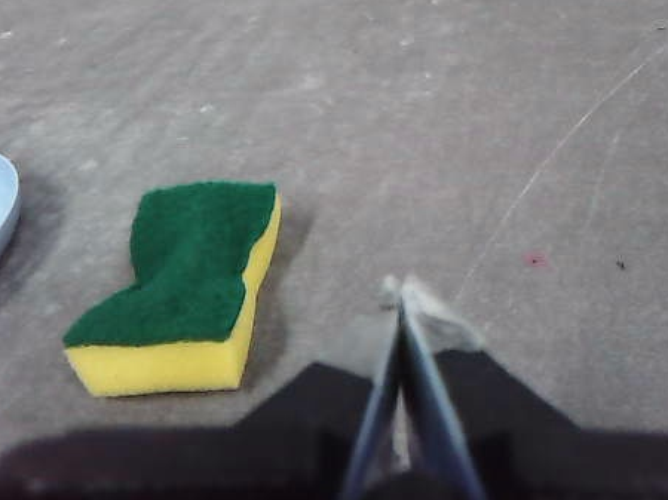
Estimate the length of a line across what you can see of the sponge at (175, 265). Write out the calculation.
Actual size ≈ 9.9 cm
Endpoints: (144, 392), (196, 183)
Size in the image = √((196 - 144)² + (392 - 183)²) = 215 px
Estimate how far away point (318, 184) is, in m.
0.38
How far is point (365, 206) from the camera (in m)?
0.36
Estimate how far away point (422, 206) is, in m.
0.35
